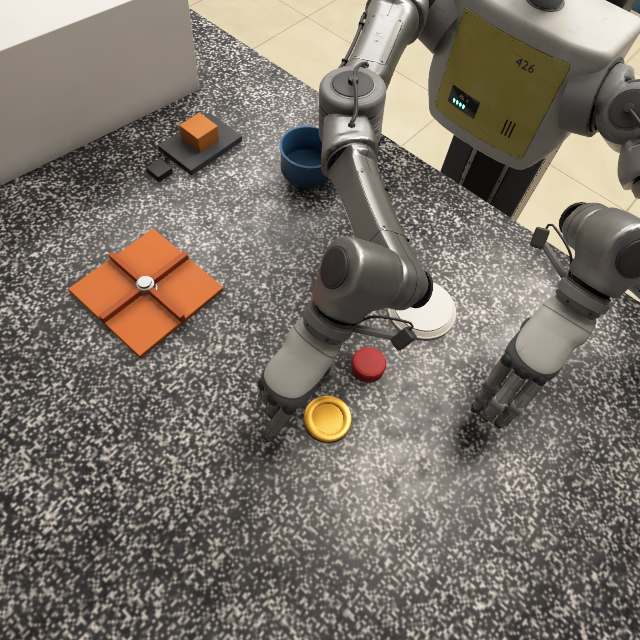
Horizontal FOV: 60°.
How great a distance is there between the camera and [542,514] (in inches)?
30.03

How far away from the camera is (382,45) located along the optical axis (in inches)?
35.70

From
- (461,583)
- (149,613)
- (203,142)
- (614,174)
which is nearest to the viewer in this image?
(149,613)

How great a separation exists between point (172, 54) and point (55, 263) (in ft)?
1.464

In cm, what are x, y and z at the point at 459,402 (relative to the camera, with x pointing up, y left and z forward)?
(-12.4, -20.9, 83.6)

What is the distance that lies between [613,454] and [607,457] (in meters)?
0.011

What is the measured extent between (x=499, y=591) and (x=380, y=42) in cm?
83.3

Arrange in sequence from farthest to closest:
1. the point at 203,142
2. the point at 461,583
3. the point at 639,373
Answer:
the point at 203,142
the point at 639,373
the point at 461,583

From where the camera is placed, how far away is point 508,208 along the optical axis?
1.448 metres

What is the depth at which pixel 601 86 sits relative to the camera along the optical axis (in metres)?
0.924

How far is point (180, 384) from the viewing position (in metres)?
0.815

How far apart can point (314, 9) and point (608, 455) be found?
276.1 centimetres

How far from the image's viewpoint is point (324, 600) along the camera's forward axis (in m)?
0.689

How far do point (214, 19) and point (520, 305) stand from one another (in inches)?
97.99

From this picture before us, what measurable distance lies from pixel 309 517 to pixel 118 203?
619 millimetres

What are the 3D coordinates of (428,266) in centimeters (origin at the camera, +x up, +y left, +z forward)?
(9.2, -18.6, 95.8)

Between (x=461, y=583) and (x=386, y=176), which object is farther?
(x=386, y=176)

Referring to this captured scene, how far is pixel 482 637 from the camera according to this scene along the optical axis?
68.3 cm

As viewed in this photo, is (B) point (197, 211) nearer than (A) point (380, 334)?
No

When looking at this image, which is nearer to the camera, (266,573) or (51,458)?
(266,573)

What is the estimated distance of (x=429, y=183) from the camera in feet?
3.461

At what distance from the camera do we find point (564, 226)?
28.65 inches

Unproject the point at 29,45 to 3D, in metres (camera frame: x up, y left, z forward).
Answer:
(0.413, 0.437, 0.841)
